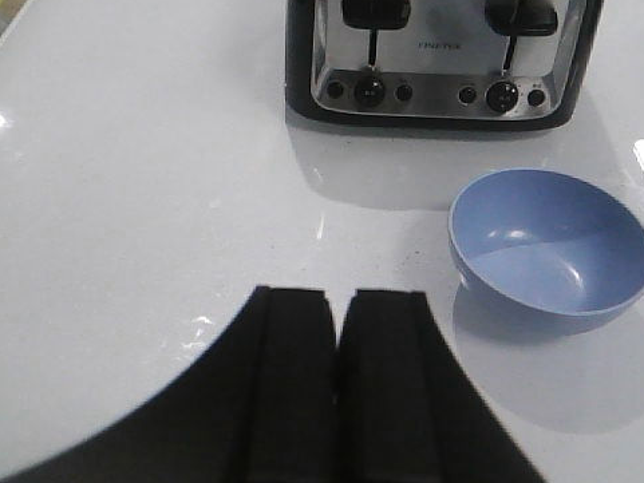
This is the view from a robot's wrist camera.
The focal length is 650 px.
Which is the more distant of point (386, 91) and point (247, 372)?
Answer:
Point (386, 91).
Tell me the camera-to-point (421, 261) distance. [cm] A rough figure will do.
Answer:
50cm.
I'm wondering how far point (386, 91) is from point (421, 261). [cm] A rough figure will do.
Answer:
16cm.
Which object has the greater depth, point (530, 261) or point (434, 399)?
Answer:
Point (530, 261).
